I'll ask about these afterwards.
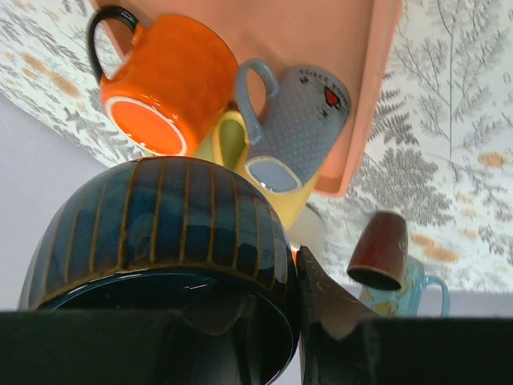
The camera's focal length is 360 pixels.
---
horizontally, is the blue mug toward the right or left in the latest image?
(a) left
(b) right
b

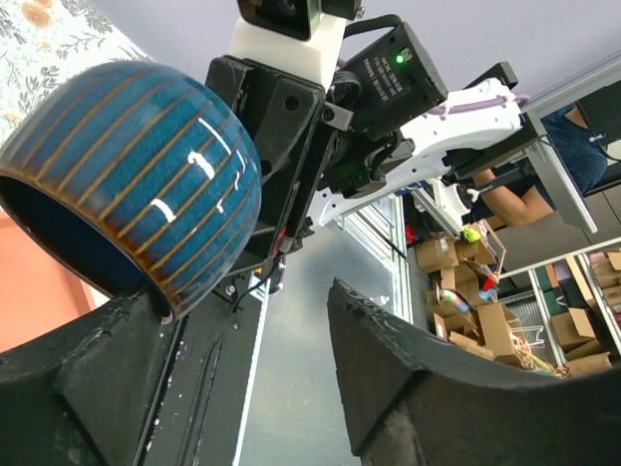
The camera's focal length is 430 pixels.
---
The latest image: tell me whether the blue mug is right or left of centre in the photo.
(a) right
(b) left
b

